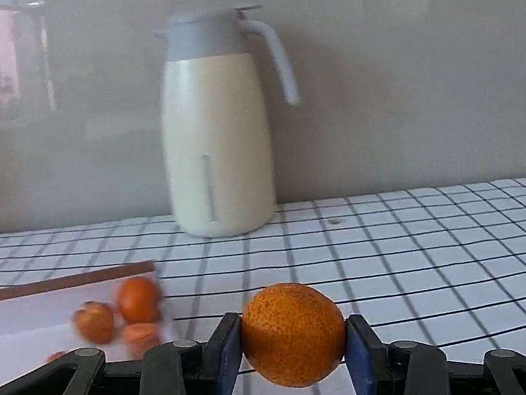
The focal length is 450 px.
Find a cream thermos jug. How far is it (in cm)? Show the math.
Location: (217, 143)
Opposite edges: (223, 8), (239, 233)
Size in pixels = √((239 − 223)² + (233 − 8)²) = 226 px
True size ≈ 27.1 cm
Distance = focal length × true size ÷ size in pixels = 450 × 27.1 ÷ 226 = 54.0 cm
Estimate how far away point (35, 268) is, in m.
0.494
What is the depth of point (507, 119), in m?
0.652
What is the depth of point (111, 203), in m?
0.639
